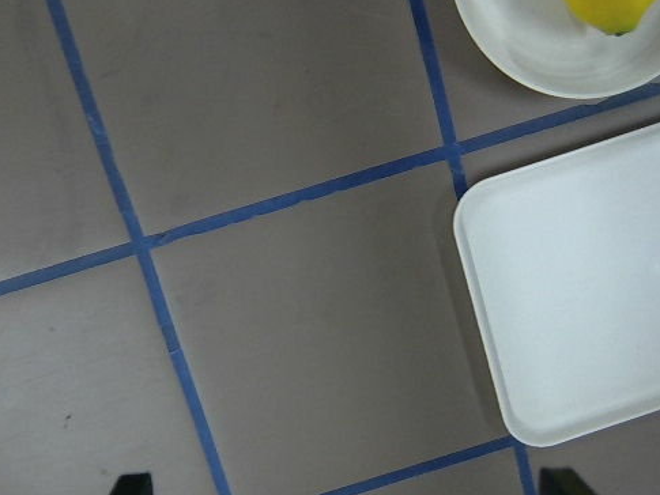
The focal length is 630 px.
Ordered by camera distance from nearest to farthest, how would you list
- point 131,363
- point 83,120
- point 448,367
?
point 83,120 → point 131,363 → point 448,367

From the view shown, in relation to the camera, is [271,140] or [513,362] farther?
[513,362]

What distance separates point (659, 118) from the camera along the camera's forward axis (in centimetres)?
48.6

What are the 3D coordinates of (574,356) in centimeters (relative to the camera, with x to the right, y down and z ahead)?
(19.3, 8.7, 51.1)

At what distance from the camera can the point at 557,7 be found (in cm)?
45.7

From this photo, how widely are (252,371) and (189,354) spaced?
0.050 m

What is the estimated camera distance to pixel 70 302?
45.6 cm

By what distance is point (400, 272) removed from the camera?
483mm

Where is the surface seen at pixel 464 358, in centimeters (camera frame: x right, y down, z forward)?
(10.5, 8.7, 50.2)

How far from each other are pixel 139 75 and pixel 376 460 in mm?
344

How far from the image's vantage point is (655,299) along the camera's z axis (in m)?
0.510

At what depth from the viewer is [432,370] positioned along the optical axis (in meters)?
0.500

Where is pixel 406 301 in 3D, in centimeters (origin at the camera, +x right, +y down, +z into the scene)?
(5.8, 4.1, 48.8)

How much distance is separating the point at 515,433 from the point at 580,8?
315 mm

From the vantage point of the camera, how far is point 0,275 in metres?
0.446

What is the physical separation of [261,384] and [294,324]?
54 millimetres

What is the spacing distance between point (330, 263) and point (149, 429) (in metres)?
0.190

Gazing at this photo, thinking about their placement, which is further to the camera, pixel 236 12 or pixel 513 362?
pixel 513 362

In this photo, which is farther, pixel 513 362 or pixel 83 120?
pixel 513 362

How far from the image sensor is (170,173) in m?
0.449

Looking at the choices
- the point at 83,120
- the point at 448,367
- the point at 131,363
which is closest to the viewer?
the point at 83,120

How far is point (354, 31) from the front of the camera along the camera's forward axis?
447 millimetres

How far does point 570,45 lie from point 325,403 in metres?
0.320
